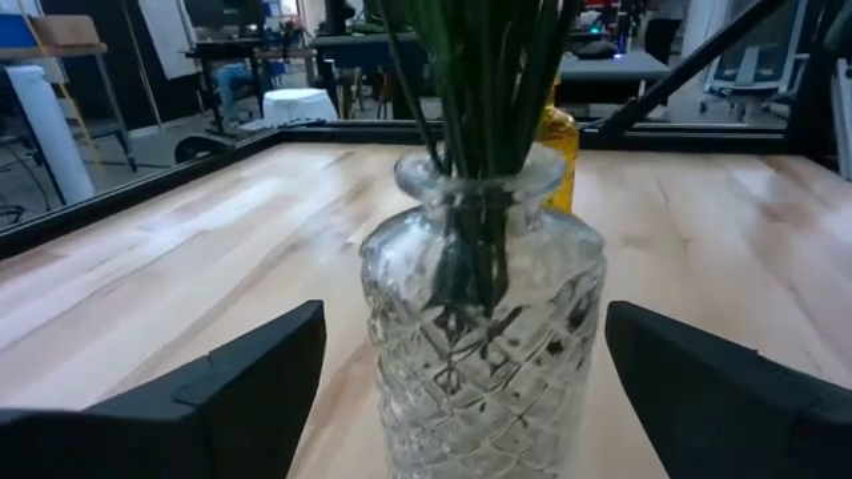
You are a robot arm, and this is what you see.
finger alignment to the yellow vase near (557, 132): Right: 7.5 cm, then up: 2.7 cm
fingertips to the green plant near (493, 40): 6.5 cm
